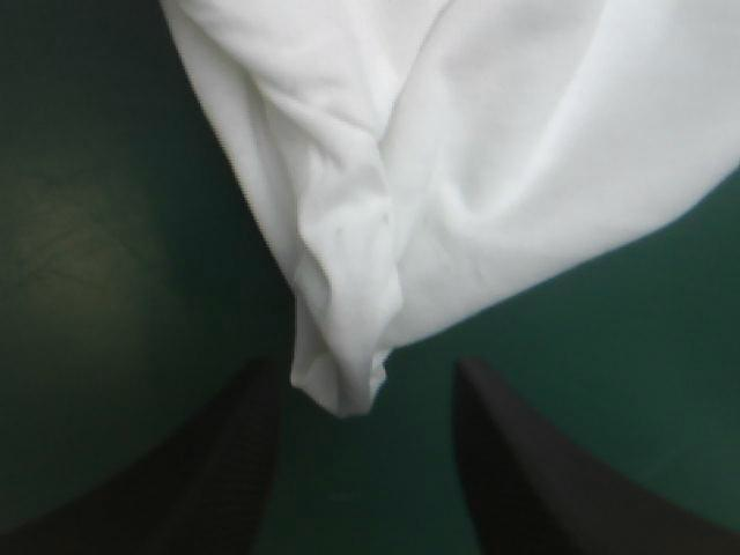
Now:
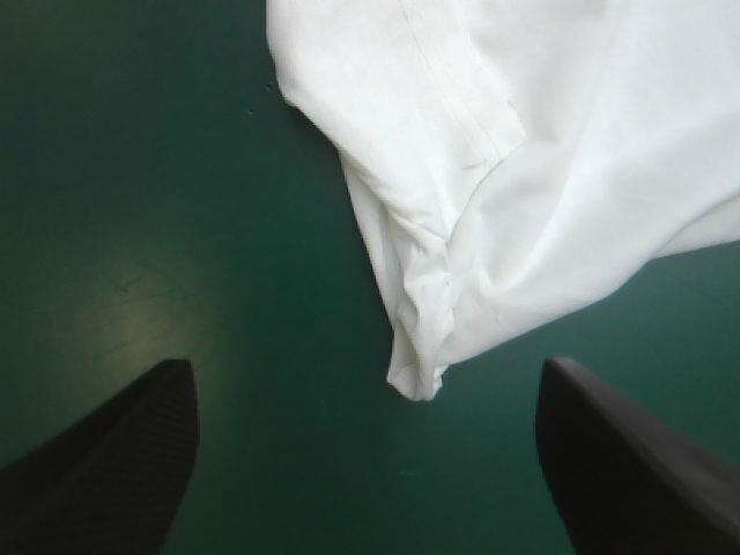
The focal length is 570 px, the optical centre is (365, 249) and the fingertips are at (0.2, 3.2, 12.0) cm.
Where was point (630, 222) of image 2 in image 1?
[717, 79]
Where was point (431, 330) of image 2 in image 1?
[358, 314]
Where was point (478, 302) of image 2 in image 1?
[443, 244]
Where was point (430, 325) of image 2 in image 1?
[356, 306]
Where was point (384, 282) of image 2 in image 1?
[267, 218]
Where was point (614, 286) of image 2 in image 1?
[693, 202]
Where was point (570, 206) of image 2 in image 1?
[606, 54]
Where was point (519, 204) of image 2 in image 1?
[515, 54]
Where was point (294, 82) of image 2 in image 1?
out of view
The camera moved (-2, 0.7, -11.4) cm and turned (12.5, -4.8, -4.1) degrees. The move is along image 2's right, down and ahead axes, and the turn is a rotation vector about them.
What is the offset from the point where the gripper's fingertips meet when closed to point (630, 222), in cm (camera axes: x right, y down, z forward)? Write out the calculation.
In image 1: (717, 79)
Lens distortion: small
With the camera's turn undone = (717, 79) rotated by (-12.5, 4.8, 4.1) degrees = (779, 230)
Parallax in x = 779 - 630 = 149 px
Pixels from centre = 779 - 365 = 414 px
Depth = (focal length * move right - pixels from centre * move ahead) / parallax = (570 * (-2) - 414 * (-11.4)) / 149 = (-1140 - (-4719.6)) / 149 = 3579.6 / 149 = 24.0 cm
Right of the camera ≈ 11.0 cm
Down from the camera ≈ -1.1 cm
From the fingertips = (right, down, depth) - fingertips = (11.0, -1.1, 24.0) - (0.2, 3.2, 12.0) = (10.8, -4.3, 12.0) cm
Would the fingertips close on that exact spot? no
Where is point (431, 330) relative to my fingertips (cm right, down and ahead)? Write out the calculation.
In image 1: (358, 314)
Lens distortion: small
With the camera's turn undone = (358, 314) rotated by (-12.5, 4.8, 4.1) degrees = (397, 447)
Parallax in y = 447 - 330 = 117 px
Pixels from centre = 447 - 249 = 198 px
Depth = (focal length * move down - pixels from centre * move ahead) / parallax = (570 * 0.7 - 198 * (-11.4)) / 117 = (399 - (-2257.2)) / 117 = 2656.2 / 117 = 22.7 cm
Right of the camera = (x - centre x) * depth / focal length = (431 - 365) * 22.7 / 570 = 2.6 cm
Down from the camera = (y - centre y) * depth / focal length = (330 - 249) * 22.7 / 570 = 3.2 cm
From the fingertips = (right, down, depth) - fingertips = (2.6, 3.2, 22.7) - (0.2, 3.2, 12.0) = (2.4, 0.0, 10.7) cm
Would the fingertips close on that exact spot? no
